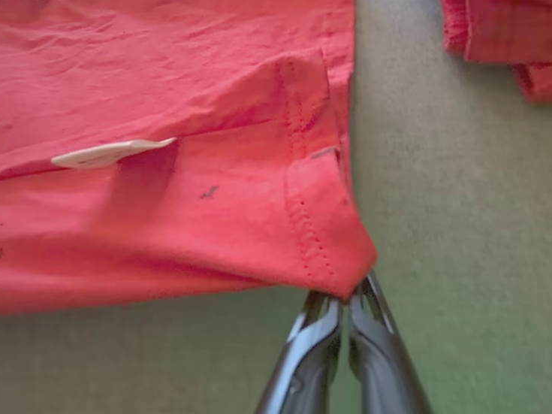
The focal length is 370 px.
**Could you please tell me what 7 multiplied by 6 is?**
7 multiplied by 6 is 42.

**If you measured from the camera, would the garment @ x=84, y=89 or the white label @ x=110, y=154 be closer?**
the white label

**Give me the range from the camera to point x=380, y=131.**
~16.9 cm

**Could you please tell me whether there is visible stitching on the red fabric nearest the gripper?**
Yes, there is visible stitching along the edge of that red fabric.

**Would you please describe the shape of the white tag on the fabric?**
Long, thin and tapered

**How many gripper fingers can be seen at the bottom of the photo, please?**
There are two gripper fingers at the bottom of the photo.

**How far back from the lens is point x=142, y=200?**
~16.8 cm

